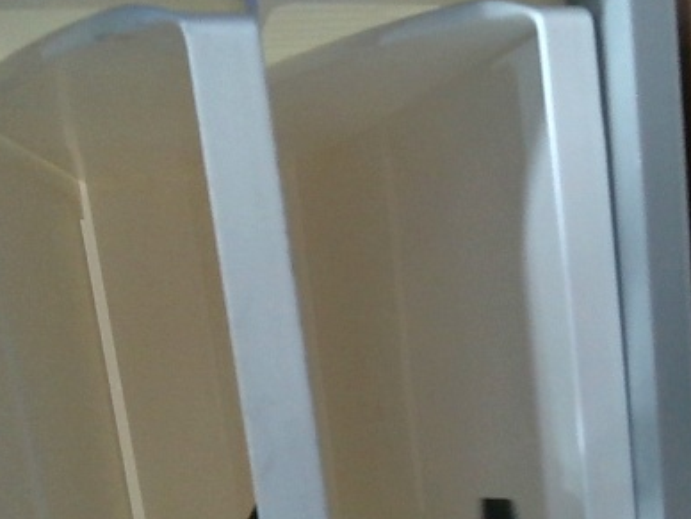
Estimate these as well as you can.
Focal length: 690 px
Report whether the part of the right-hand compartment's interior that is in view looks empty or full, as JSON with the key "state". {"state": "empty"}
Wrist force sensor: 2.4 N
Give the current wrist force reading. 2.4 N
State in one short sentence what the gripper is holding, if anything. The gripper isn't visibly holding anything.
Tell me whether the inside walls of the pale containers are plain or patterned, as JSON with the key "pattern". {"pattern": "plain"}
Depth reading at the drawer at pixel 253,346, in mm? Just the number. 121
